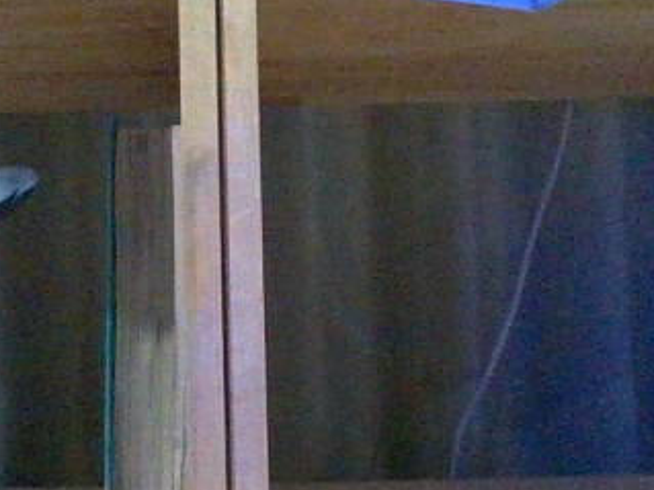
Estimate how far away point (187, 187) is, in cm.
40.5
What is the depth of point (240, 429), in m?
0.386
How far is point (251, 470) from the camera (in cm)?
38.7
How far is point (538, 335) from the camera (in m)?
0.800
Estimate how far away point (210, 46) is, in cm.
39.9
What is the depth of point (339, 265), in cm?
83.9
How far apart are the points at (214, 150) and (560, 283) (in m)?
0.558
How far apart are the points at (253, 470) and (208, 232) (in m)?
0.117
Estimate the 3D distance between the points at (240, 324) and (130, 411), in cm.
13.5
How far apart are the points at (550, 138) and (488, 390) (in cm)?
23.2
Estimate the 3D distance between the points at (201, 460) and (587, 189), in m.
0.646
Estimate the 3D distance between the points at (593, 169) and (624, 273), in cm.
11.7
